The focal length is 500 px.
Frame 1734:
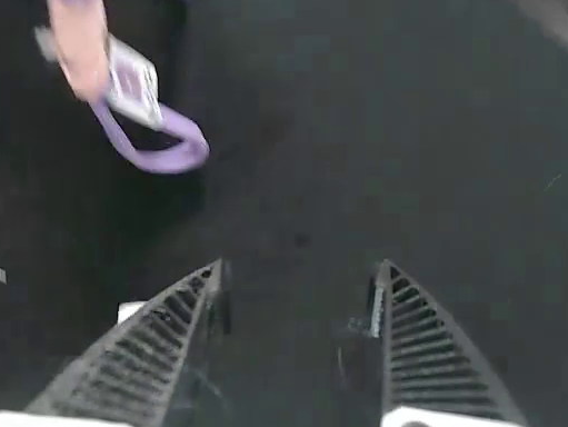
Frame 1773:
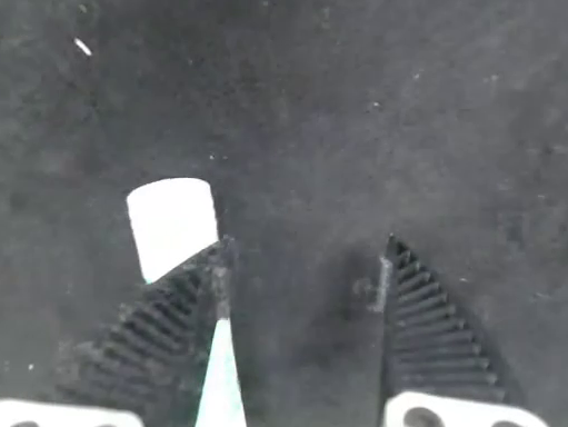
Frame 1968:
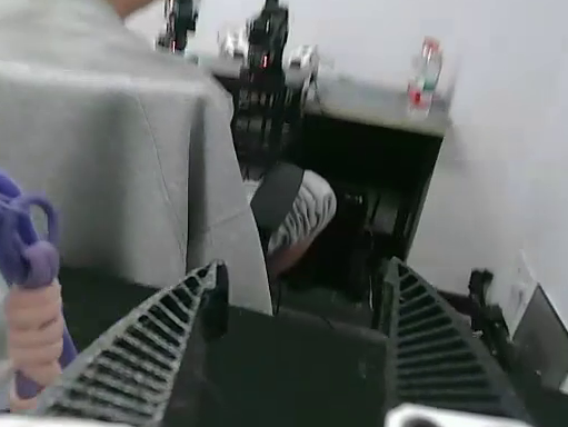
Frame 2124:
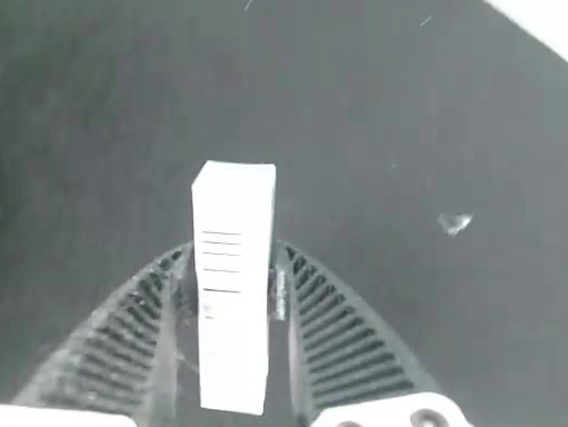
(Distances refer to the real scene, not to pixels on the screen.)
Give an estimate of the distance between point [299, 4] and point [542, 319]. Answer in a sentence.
They're about 9.9 inches apart.
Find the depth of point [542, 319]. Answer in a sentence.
Point [542, 319] sits about 13.1 inches away.
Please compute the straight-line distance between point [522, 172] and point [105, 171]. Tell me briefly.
10.5 inches or so.
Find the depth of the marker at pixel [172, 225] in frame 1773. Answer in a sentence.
It's roughly 5.5 inches from the lens.
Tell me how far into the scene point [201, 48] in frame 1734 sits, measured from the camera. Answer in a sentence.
The camera is 11.8 inches from point [201, 48] in frame 1734.
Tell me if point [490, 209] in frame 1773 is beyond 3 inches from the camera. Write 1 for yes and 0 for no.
1
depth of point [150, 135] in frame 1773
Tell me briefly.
About 5.3 inches from the camera.
